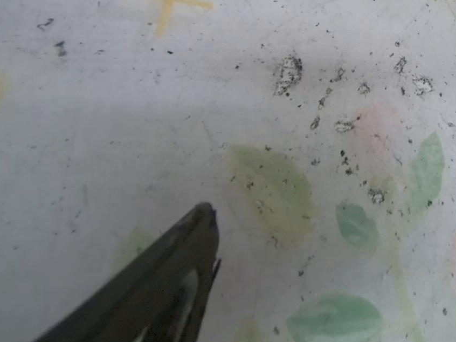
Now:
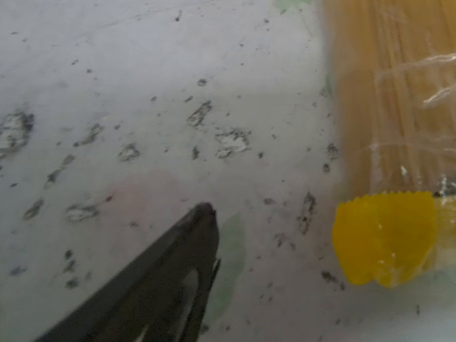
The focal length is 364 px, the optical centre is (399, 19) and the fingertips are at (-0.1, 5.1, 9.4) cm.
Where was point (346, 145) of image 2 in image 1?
out of view
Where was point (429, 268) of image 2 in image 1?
out of view
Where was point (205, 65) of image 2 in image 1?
[397, 32]
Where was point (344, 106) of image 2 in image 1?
out of view
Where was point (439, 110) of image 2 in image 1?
out of view
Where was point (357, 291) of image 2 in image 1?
out of view
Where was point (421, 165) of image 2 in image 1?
out of view
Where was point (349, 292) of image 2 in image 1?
out of view
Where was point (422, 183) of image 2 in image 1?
out of view
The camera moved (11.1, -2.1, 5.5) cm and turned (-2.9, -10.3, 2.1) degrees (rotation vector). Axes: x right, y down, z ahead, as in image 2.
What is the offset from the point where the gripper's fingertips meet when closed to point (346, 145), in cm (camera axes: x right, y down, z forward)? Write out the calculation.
In image 1: out of view, so can't triangulate
Estimated depth ≈ 13.5 cm
Right of the camera ≈ -2.0 cm
Down from the camera ≈ 4.4 cm
From the fingertips = (right, down, depth) - fingertips = (-2.0, 4.4, 13.5) - (-0.1, 5.1, 9.4) = (-1.9, -0.7, 4.1) cm
Between the fingers? no
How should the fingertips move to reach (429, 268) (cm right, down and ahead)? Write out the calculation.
In image 1: out of view, so can't triangulate
Estimated depth ≈ 11.7 cm
Right of the camera ≈ 1.0 cm
Down from the camera ≈ 7.5 cm
From the fingertips = (right, down, depth) - fingertips = (1.0, 7.5, 11.7) - (-0.1, 5.1, 9.4) = (1.1, 2.4, 2.3) cm
Between the fingers? no
